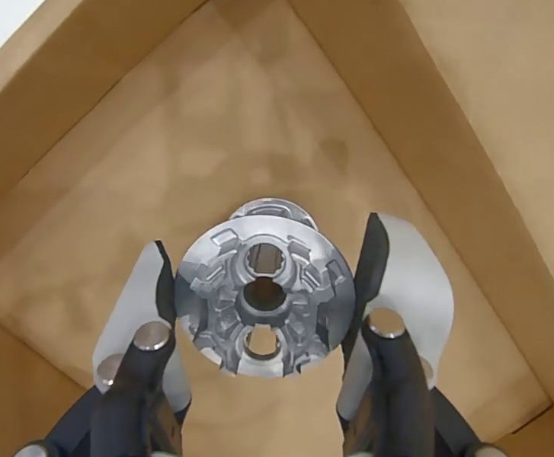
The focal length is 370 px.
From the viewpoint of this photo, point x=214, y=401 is 21.2 cm away.
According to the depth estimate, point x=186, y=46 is 15.1 cm from the camera.
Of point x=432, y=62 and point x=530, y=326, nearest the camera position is point x=432, y=62.
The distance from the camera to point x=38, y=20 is 8.2 cm.
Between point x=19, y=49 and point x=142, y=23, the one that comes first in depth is point x=19, y=49.
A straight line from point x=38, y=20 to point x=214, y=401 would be 20.0 cm long.
